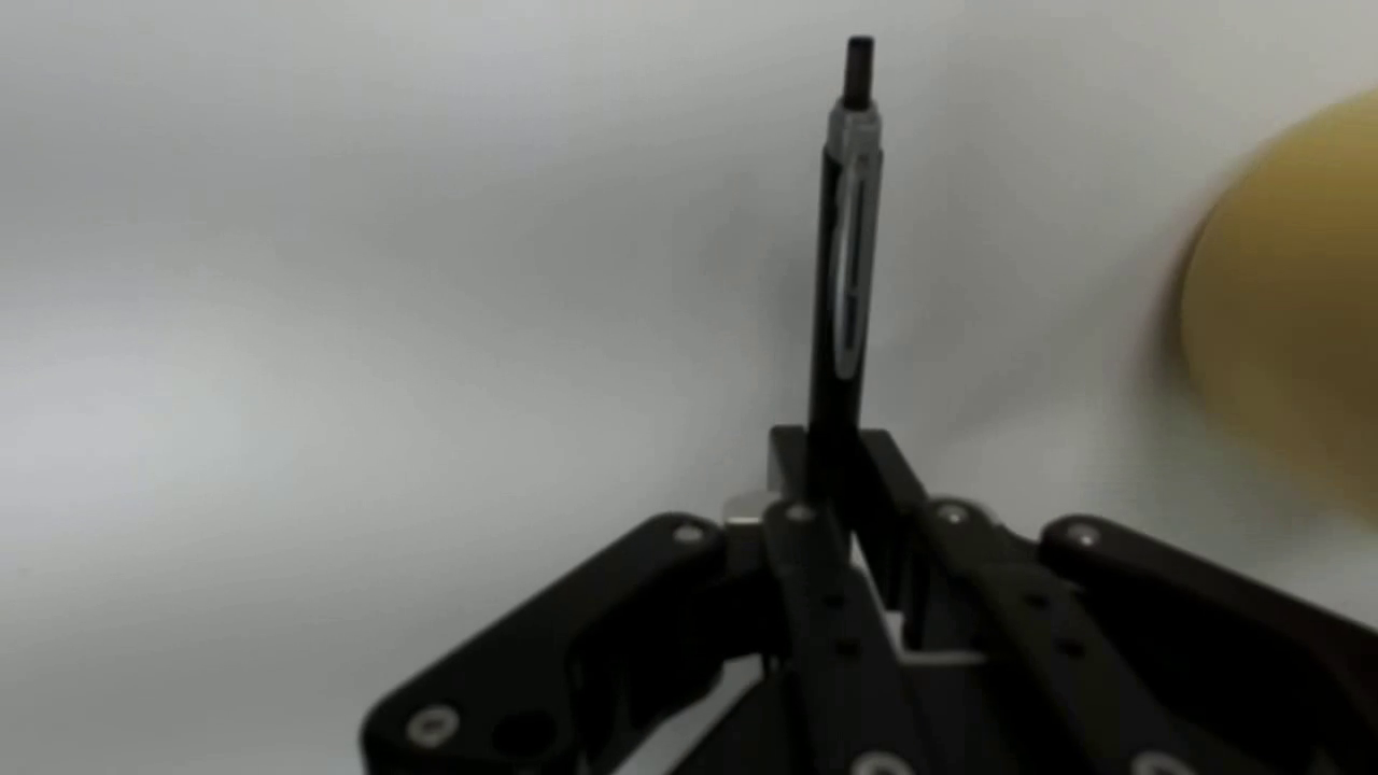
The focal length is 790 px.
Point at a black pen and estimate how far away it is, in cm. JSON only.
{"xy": [848, 200], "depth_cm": 14.0}
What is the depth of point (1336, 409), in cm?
13.3
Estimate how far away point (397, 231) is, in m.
0.186
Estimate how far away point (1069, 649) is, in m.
0.089
